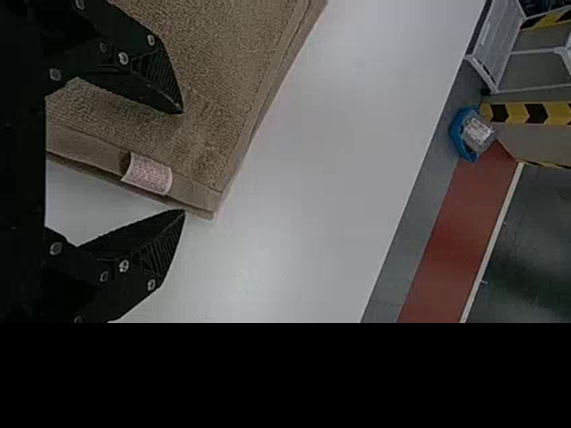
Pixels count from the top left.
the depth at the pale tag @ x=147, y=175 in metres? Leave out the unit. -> 0.174
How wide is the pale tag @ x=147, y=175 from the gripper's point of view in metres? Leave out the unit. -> 0.019
